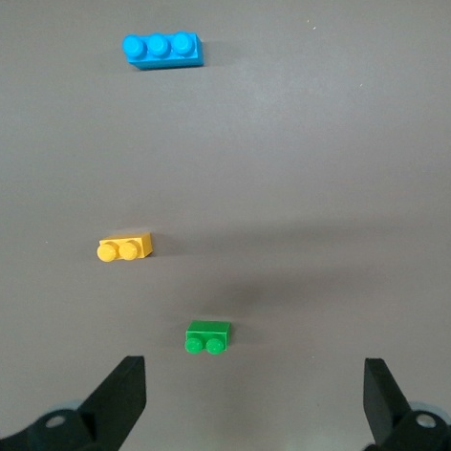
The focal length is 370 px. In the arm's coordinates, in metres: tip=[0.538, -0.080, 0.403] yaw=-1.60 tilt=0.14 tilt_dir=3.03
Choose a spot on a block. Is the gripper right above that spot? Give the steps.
Block: at (180, 49)
Going straight down, the gripper lands at: (276, 206)
Offset right in the image ≈ -0.118 m
Offset up in the image ≈ 0.217 m
Image right, in the arm's axes = (cos(yaw), sin(yaw)) = (cos(-1.60), sin(-1.60)) = (-0.029, -1.000)
Image up, in the arm's axes = (-sin(yaw), cos(yaw)) = (1.000, -0.029)
Move = offset right · image right + offset up · image up = -0.118 · (-0.029, -1.000) + 0.217 · (1.000, -0.029) = (0.220, 0.112) m
Target = tip + move = (0.538, -0.080) + (0.220, 0.112) = (0.758, 0.032) m
Distance to move = √(0.220² + 0.112²) = 0.247 m
Lined up (within 0.02 m)? 0.247 ≥ 0.02, so no
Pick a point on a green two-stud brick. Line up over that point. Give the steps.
Green two-stud brick: at (204, 335)
Going straight down, the gripper lands at: (276, 206)
Offset right in the image ≈ -0.114 m
Offset up in the image ≈ -0.188 m
Image right, in the arm's axes = (cos(yaw), sin(yaw)) = (cos(-1.60), sin(-1.60)) = (-0.029, -1.000)
Image up, in the arm's axes = (-sin(yaw), cos(yaw)) = (1.000, -0.029)
Move = offset right · image right + offset up · image up = -0.114 · (-0.029, -1.000) + (-0.188) · (1.000, -0.029) = (-0.185, 0.119) m
Target = tip + move = (0.538, -0.080) + (-0.185, 0.119) = (0.353, 0.039) m
Distance to move = √((-0.185)² + 0.119²) = 0.220 m
Lined up before moving (within 0.02 m)? 0.220 ≥ 0.02, so no
